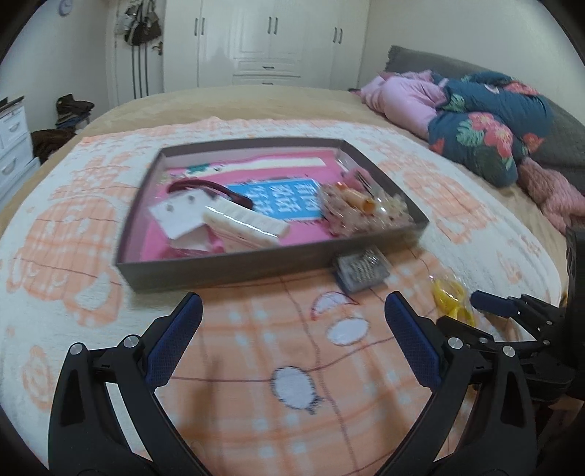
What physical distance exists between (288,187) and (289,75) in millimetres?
2592

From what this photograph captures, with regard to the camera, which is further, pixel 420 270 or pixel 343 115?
pixel 343 115

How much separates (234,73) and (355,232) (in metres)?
2.62

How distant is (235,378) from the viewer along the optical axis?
0.12 m

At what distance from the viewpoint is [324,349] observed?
143mm

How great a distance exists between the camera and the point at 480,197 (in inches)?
14.72

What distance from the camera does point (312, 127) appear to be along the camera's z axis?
0.52 m

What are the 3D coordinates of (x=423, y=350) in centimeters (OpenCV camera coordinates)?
(4.9, 4.3, 6.5)

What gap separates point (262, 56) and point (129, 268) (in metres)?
2.69

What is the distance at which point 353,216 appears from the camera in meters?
0.21

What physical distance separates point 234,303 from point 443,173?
0.52 meters

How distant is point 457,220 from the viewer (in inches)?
11.27

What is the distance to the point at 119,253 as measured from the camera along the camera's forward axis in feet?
0.46

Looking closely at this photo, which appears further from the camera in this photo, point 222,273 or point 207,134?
point 207,134

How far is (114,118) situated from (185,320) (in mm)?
1035

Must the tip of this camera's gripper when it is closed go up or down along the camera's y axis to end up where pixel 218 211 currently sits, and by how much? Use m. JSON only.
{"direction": "up", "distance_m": 0.054}

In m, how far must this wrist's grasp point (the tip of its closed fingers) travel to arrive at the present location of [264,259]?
0.05

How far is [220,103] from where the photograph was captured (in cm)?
74.1

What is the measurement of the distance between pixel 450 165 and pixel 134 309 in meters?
0.71

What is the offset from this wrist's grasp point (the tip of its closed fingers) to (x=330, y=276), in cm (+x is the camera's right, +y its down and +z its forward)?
(3.4, 0.4, 6.6)

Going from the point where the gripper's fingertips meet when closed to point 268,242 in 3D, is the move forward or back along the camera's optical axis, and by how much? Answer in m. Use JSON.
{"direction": "forward", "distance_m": 0.044}

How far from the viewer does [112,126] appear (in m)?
0.53

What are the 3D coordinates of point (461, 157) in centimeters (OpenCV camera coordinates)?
(52.7, -23.5, 52.9)

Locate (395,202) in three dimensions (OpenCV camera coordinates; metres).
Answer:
(0.121, -0.036, 0.244)

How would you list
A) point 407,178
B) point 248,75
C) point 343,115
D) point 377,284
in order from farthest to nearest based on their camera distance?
point 248,75
point 343,115
point 407,178
point 377,284

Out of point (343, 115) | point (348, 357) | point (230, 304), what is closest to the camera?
point (348, 357)

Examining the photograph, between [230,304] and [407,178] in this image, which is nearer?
[230,304]
